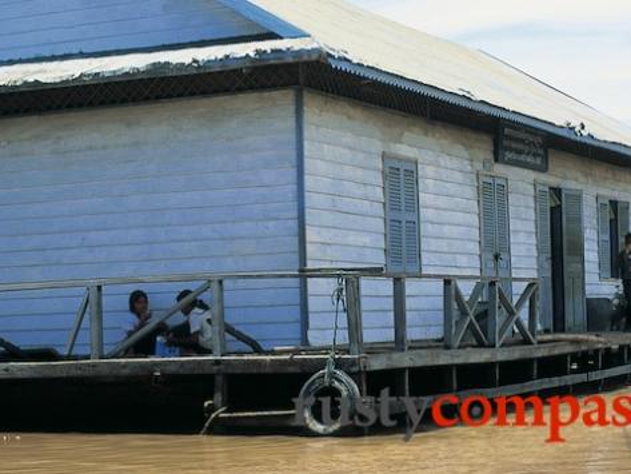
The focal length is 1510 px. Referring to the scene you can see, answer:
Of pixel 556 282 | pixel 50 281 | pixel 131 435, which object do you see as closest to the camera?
pixel 131 435

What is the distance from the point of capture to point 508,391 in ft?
52.8

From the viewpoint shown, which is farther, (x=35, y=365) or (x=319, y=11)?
(x=319, y=11)

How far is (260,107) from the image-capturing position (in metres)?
15.4

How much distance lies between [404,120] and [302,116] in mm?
2431

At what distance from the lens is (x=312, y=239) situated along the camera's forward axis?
15.2 metres

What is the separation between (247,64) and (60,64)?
108 inches

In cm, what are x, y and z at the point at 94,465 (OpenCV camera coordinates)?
(-171, 176, 1168)

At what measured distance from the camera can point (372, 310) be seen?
1629 cm

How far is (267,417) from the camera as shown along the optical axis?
43.8 feet

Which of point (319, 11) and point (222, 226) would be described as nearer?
point (222, 226)

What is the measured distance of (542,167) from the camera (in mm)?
20961

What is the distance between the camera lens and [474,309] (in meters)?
15.4

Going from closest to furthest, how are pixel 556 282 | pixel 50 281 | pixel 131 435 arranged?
pixel 131 435 < pixel 50 281 < pixel 556 282

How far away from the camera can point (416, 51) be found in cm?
1938

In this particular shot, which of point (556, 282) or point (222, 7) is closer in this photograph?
point (222, 7)

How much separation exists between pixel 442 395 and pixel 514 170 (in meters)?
6.49

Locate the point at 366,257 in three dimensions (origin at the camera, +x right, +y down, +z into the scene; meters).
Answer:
(0.55, 0.22, 16.28)

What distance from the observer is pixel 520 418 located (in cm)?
1498

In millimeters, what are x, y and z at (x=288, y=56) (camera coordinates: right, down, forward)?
(-247, -1665, 13989)

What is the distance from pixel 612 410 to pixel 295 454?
16.6ft

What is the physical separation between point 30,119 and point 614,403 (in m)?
7.15

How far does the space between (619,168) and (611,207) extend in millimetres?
808
